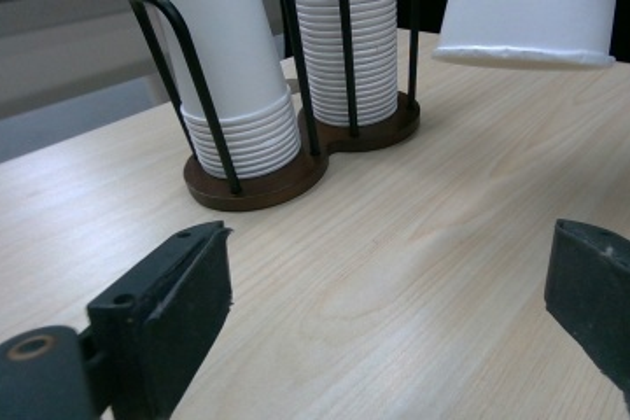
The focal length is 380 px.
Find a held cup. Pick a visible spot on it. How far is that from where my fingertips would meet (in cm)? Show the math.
Where the fingertips would meet: at (391, 235), depth ≈ 11.4 cm
Held cup: at (524, 30), depth ≈ 14.7 cm
Ahead = object depth - fingertip depth = 14.7 - 11.4 = 3.3 cm
Right of the fingertips ≈ 5.5 cm
Down from the fingertips ≈ -7.7 cm
Straight-line distance = sqrt(ahead^2 + right^2 + down^2) = sqrt(3.3^2 + 5.5^2 + (-7.7)^2) = 10.0 cm
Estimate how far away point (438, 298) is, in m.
0.185
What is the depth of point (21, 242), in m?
0.242
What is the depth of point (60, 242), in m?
0.239
